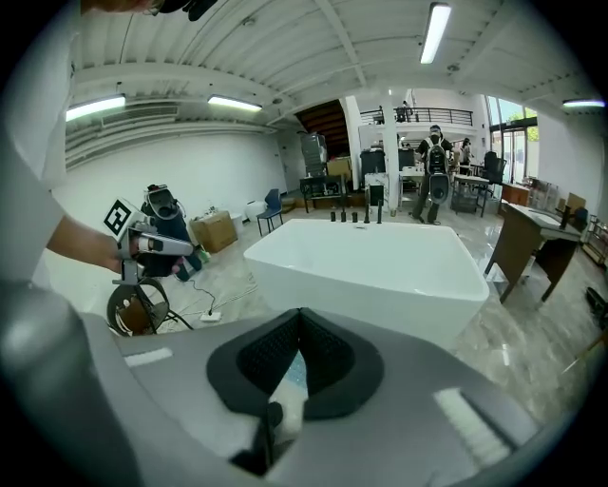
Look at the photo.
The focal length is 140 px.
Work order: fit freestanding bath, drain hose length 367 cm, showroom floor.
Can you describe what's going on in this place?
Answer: This is a large, bright indoor space with white walls, a shiny floor and a freestanding bathtub in the middle. Desks, chairs and boxes are spread around the room, and a person wearing a backpack-like pack stands towards the back. A gripper fills the foreground, and an arm with another device reaches in from the left.
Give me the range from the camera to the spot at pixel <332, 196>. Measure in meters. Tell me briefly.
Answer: Maybe 3.36 m.
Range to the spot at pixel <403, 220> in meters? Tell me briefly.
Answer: 2.30 m from the camera.
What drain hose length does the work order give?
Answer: The work order gives a drain hose length of 367 cm.
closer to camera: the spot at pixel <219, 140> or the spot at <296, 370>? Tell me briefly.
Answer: the spot at <296, 370>
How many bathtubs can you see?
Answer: There is one bathtub.
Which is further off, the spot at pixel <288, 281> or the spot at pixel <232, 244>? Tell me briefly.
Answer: The spot at pixel <232, 244>, it's more distant.
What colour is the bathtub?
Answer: The bathtub is white.
